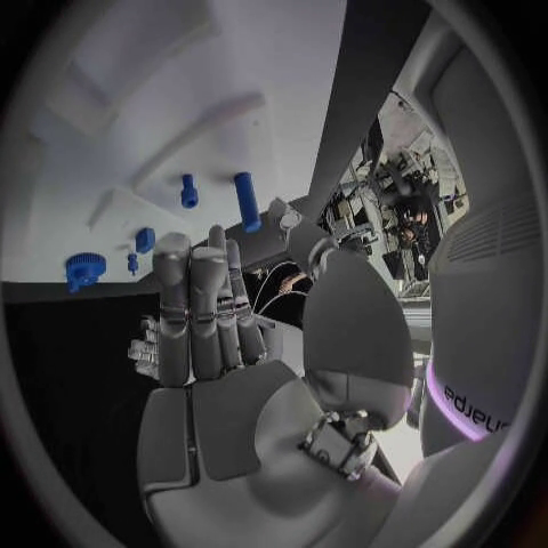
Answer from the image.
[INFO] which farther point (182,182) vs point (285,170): Point (285,170).
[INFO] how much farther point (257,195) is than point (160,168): 9 cm.
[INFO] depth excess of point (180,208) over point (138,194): 4 cm.
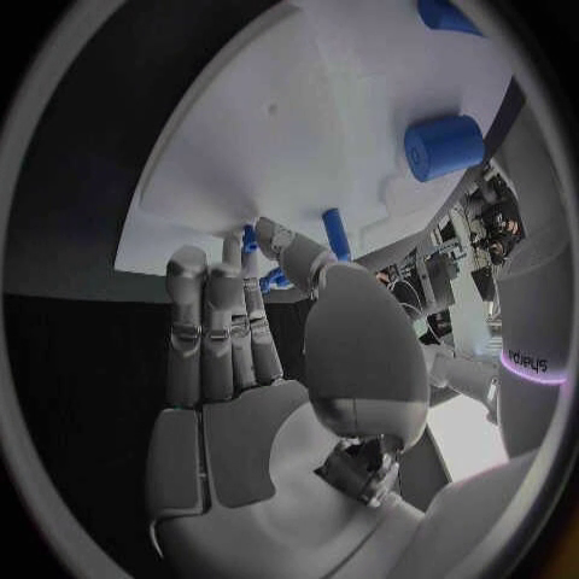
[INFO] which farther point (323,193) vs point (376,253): Point (376,253).
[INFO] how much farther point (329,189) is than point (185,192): 4 cm.
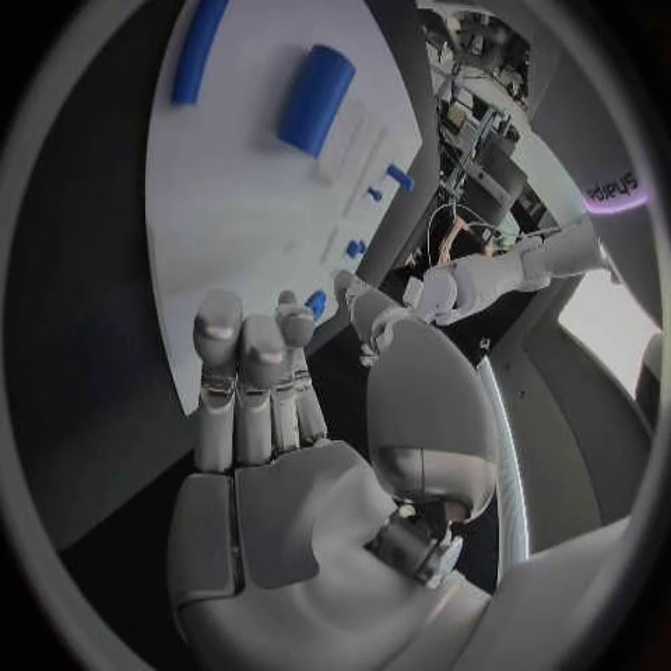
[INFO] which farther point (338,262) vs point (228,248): Point (338,262).
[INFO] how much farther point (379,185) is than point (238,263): 9 cm.
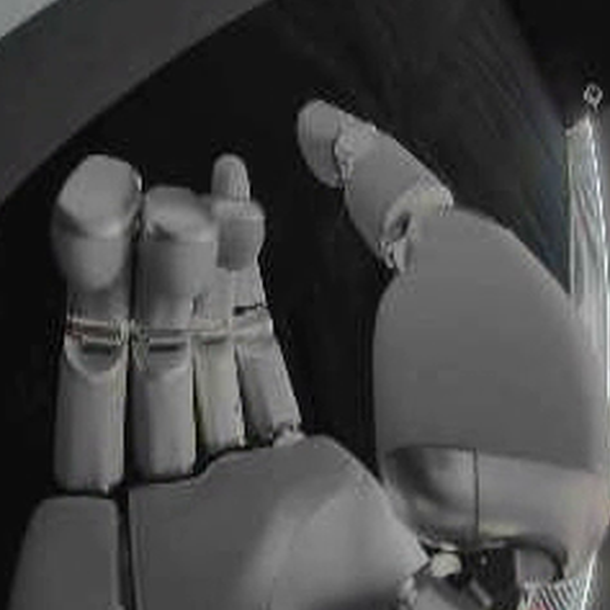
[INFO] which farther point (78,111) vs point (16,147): Point (78,111).
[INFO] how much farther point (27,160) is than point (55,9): 7 cm.
